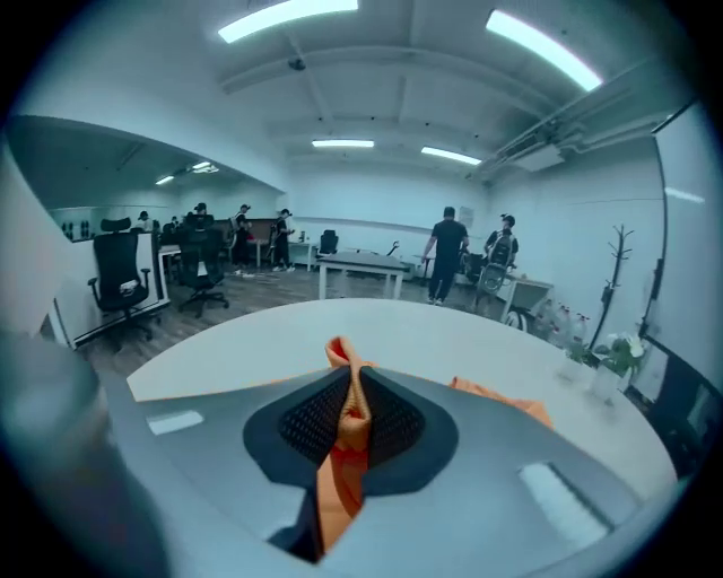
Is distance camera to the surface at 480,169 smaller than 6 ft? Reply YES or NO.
NO
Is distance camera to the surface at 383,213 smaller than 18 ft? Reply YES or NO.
YES
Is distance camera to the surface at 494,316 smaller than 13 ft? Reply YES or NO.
YES
